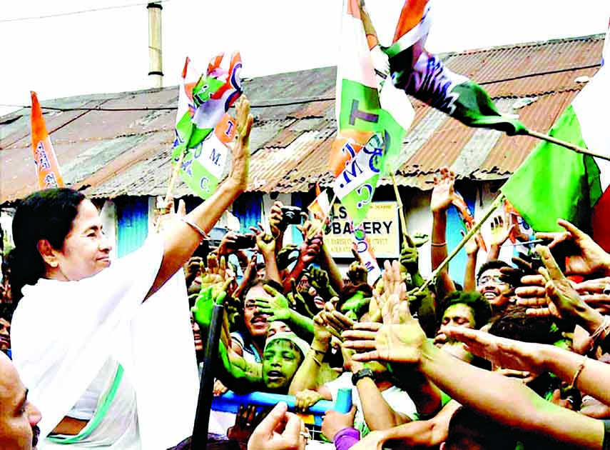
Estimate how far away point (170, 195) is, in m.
3.428
